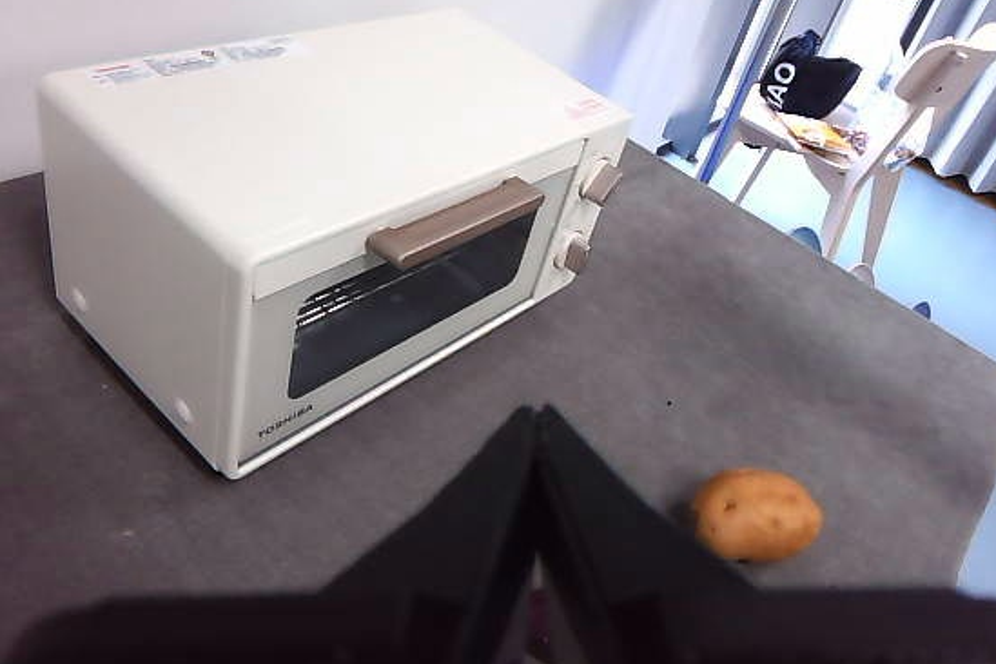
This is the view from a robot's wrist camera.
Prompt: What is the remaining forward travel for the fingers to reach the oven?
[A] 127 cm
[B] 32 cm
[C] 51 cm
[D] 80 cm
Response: B

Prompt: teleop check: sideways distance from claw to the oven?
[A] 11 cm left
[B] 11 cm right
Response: A

